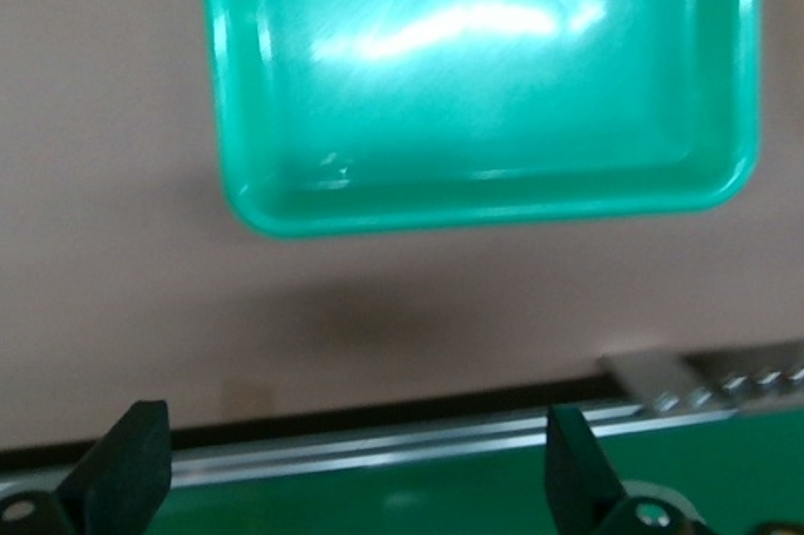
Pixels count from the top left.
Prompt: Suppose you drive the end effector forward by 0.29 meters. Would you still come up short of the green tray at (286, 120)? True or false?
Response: False

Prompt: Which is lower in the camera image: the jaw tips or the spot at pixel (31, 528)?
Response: The spot at pixel (31, 528)

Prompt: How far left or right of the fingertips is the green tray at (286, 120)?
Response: Left: 4.8 centimeters

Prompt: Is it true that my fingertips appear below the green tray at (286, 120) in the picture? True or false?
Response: True

